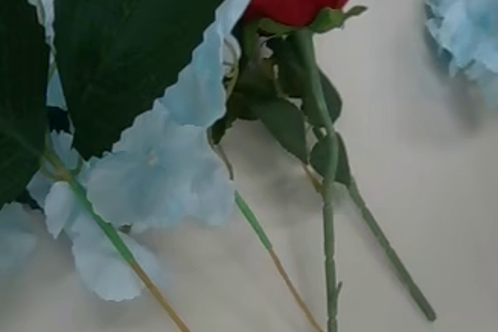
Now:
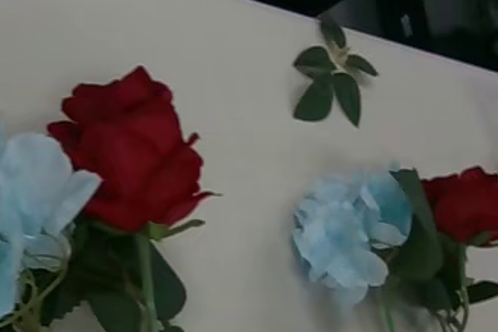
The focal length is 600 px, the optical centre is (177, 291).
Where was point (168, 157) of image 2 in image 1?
out of view
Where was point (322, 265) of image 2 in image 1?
[466, 53]
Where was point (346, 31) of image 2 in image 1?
out of view
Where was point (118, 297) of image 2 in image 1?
[281, 106]
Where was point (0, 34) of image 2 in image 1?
out of view
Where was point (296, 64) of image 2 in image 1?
out of view
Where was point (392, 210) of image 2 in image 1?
out of view
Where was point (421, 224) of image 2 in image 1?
out of view
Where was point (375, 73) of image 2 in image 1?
out of view
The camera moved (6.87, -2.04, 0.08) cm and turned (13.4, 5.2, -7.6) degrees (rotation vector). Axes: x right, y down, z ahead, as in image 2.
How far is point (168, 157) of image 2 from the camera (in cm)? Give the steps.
Same point in image 1: out of view, so can't triangulate
Depth by eye ~ 30.9 cm
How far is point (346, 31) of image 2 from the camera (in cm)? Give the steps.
Same point in image 1: out of view, so can't triangulate
Depth by eye ~ 65.0 cm
